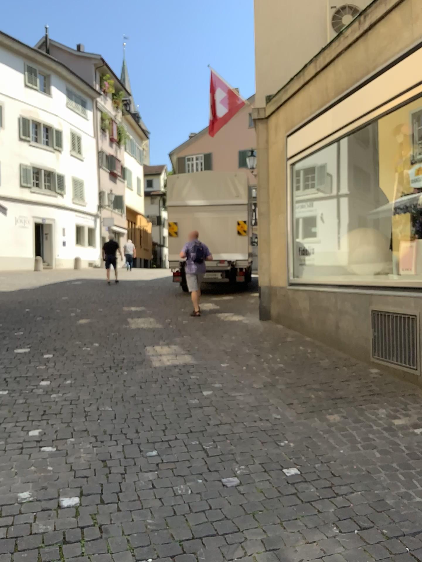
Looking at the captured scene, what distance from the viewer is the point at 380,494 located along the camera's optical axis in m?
2.73

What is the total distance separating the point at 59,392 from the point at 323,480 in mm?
2590

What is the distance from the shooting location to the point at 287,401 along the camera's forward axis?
4219mm

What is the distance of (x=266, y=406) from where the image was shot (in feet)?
13.5

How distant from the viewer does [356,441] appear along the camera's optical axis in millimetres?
3434

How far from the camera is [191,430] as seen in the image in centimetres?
359

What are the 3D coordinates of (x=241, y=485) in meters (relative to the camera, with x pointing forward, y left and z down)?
(2.81, -0.18, 1.23)

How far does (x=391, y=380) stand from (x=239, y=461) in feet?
7.68

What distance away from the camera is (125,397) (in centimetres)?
432

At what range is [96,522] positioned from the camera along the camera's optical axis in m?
2.39

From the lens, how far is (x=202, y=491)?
273 cm

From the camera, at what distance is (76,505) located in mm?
2543

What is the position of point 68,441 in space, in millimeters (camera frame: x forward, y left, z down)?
(3346, 1018, 1149)

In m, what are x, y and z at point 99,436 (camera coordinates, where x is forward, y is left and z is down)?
(3.44, 0.82, 1.15)
